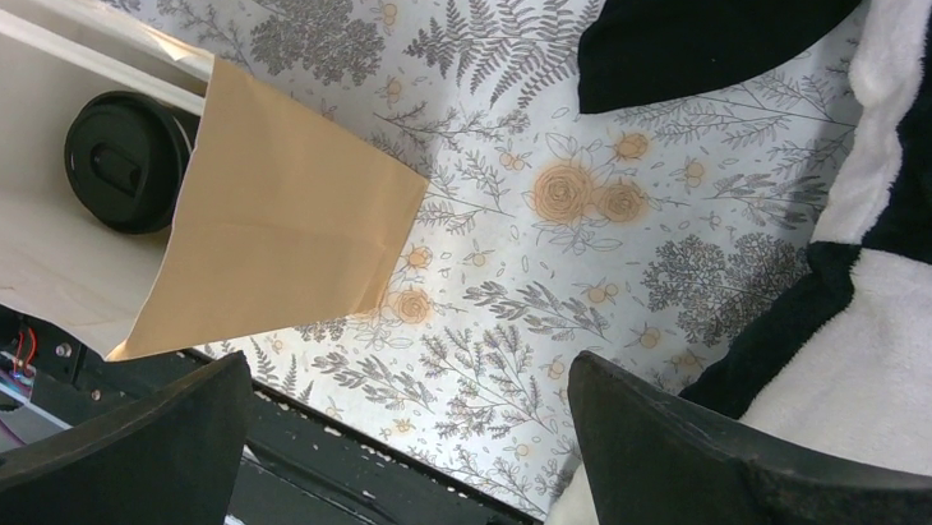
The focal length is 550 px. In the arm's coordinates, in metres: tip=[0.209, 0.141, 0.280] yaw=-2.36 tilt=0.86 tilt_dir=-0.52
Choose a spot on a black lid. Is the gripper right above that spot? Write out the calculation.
Black lid: pixel (127, 141)
Going straight down, the gripper lands at: (525, 299)
Error right in the picture ≈ -0.220 m
Error up in the picture ≈ 0.102 m
Picture right, in the arm's axes = (cos(yaw), sin(yaw)) = (cos(-2.36), sin(-2.36)) = (-0.710, -0.704)
Picture up, in the arm's axes = (-sin(yaw), cos(yaw)) = (0.704, -0.710)
Move = error right × picture right + error up × picture up = -0.220 × (-0.710, -0.704) + 0.102 × (0.704, -0.710) = (0.228, 0.082) m
New position = tip + move = (0.209, 0.141) + (0.228, 0.082) = (0.437, 0.223) m
Length of the move = √(0.228² + 0.082²) = 0.242 m
Lined up (within 0.02 m)? 0.242 ≥ 0.02, so no
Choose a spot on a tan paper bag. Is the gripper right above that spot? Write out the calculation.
Tan paper bag: pixel (273, 258)
Going straight down, the gripper lands at: (525, 299)
Error right in the picture ≈ -0.095 m
Error up in the picture ≈ 0.029 m
Picture right, in the arm's axes = (cos(yaw), sin(yaw)) = (cos(-2.36), sin(-2.36)) = (-0.710, -0.704)
Picture up, in the arm's axes = (-sin(yaw), cos(yaw)) = (0.704, -0.710)
Move = error right × picture right + error up × picture up = -0.095 × (-0.710, -0.704) + 0.029 × (0.704, -0.710) = (0.088, 0.046) m
New position = tip + move = (0.209, 0.141) + (0.088, 0.046) = (0.297, 0.187) m
Length of the move = √(0.088² + 0.046²) = 0.099 m
Lined up (within 0.02 m)? 0.099 ≥ 0.02, so no
